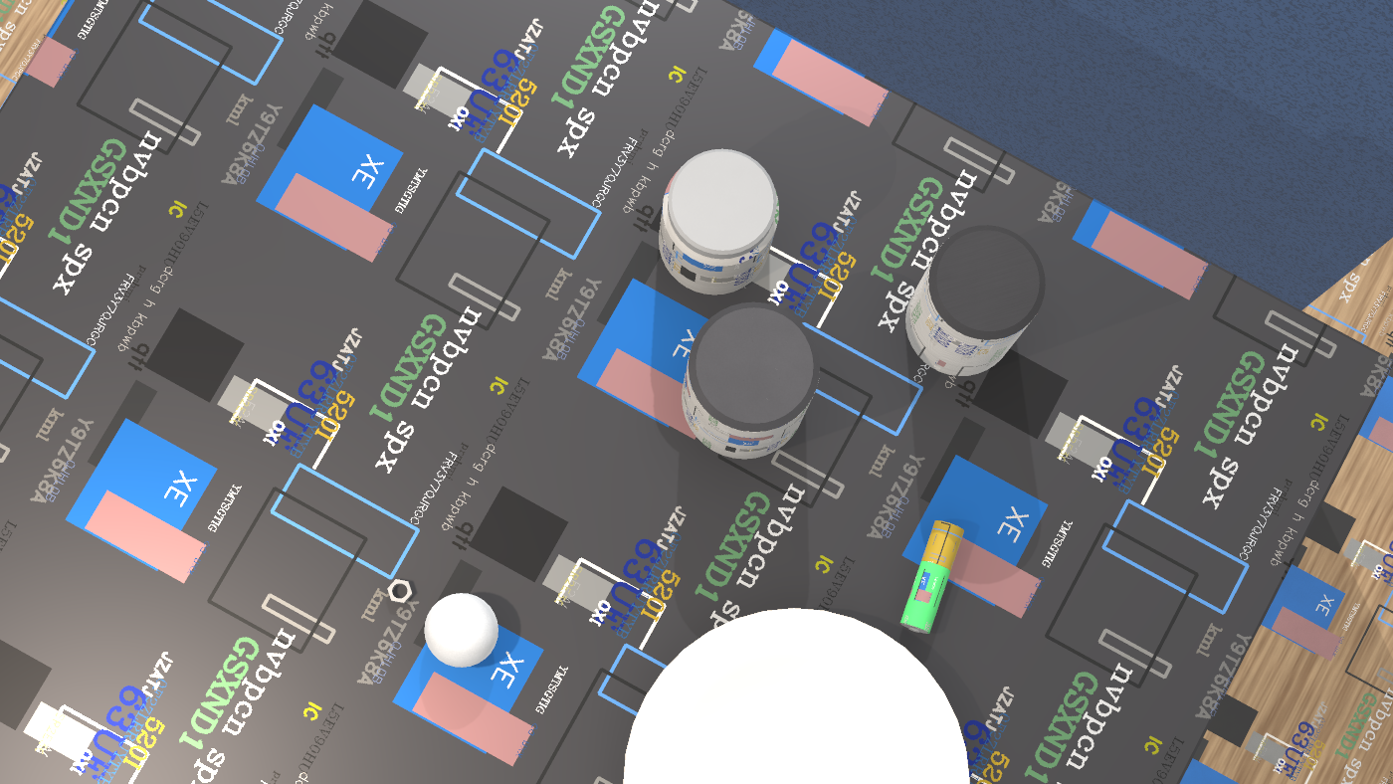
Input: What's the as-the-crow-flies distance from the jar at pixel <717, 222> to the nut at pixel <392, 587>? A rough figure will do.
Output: 0.3 m
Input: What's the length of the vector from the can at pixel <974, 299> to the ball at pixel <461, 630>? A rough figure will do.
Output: 0.3 m
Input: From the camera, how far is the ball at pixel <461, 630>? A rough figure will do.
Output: 1.6 m
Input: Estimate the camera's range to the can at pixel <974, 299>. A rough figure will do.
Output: 1.6 m
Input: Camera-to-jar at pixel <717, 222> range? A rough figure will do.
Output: 1.6 m
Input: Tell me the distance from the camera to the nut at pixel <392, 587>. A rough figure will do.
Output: 1.7 m
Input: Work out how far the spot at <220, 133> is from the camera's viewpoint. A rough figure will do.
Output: 1.7 m
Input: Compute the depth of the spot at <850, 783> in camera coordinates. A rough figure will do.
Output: 1.7 m
